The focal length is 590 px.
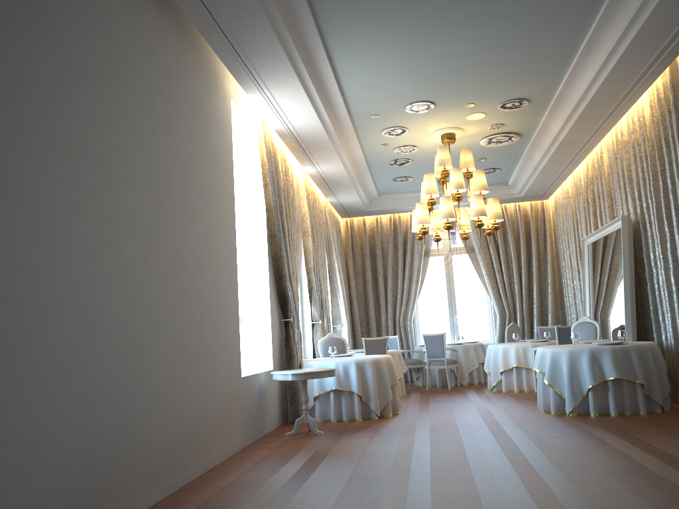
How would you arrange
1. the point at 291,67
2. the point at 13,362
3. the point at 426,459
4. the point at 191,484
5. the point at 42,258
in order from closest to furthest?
the point at 13,362
the point at 42,258
the point at 191,484
the point at 426,459
the point at 291,67

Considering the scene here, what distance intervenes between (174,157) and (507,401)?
6365 millimetres

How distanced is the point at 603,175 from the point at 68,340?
9.02 metres

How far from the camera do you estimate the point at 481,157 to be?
1104 cm

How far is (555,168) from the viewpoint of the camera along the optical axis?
11178mm

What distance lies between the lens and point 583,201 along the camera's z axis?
11330 mm

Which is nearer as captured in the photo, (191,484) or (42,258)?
(42,258)

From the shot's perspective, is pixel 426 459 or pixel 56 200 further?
pixel 426 459

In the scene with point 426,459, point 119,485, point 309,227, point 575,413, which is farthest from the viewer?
point 309,227

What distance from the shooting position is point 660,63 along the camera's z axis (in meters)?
6.85

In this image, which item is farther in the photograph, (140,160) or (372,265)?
(372,265)

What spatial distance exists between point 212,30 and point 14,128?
2.80 m

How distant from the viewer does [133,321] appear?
4281 mm

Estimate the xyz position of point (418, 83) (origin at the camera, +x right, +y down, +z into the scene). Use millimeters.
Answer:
(1024, -2207, 7600)

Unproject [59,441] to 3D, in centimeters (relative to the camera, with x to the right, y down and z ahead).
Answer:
(-159, 106, 333)

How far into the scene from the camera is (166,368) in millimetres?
4745

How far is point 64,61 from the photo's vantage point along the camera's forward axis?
12.1 feet

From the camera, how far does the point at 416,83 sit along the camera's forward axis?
760cm

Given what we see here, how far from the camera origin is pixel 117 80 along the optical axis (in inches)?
171

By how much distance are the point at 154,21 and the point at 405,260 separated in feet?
33.2

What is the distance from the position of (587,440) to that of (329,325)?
5.96 metres

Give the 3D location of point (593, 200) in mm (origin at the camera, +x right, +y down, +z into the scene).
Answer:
(4629, -984, 10704)

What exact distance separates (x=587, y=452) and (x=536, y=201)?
32.2 feet
